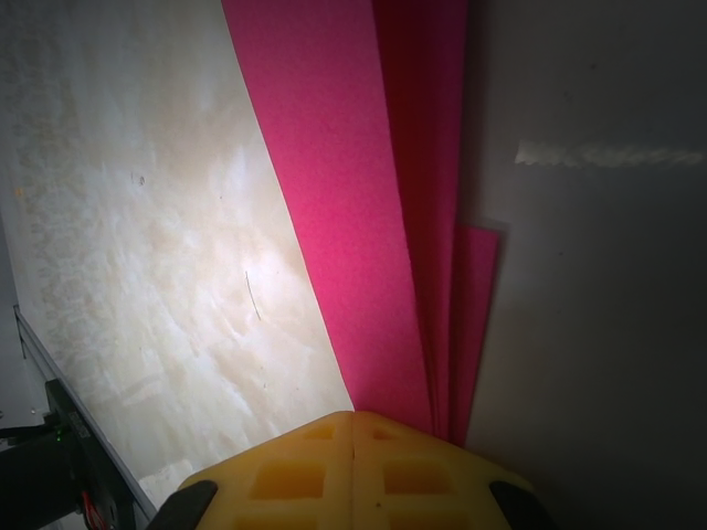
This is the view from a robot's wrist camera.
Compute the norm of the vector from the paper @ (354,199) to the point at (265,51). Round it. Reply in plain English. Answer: Roughly 3 cm in a straight line.
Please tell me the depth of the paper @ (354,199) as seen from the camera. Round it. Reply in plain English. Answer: Estimated at 7 cm.
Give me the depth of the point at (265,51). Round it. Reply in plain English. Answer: About 8 cm.
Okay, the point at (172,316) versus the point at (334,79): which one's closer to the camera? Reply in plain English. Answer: The nearer one is the point at (334,79).
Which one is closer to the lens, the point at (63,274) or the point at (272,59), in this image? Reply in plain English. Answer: Going with the point at (272,59).
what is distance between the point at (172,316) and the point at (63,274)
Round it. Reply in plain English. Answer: Around 17 cm, point to point.
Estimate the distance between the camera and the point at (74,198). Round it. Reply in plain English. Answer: 23 cm.
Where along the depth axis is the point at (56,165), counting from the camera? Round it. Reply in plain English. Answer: Close to 25 cm.
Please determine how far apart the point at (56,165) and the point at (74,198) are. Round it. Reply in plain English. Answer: approx 3 cm
